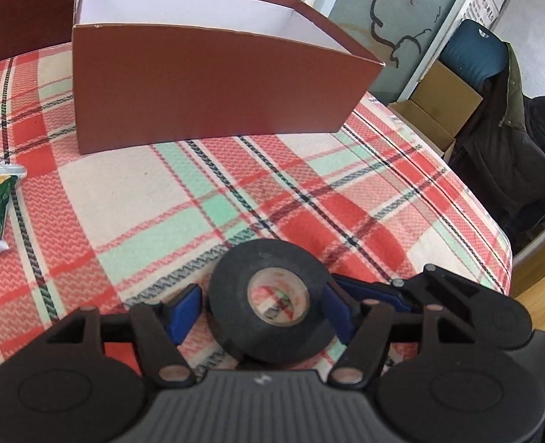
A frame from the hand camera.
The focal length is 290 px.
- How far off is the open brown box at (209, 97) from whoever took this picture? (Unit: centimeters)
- Roughly 20.0 cm.
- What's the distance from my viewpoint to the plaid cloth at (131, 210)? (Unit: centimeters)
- The depth is 17.4 cm.
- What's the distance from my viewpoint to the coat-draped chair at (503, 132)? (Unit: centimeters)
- 102.0 cm, roughly.
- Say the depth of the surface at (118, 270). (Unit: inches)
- I'd say 5.8 in.
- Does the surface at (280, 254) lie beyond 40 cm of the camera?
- no
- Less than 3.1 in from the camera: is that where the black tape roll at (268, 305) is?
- no
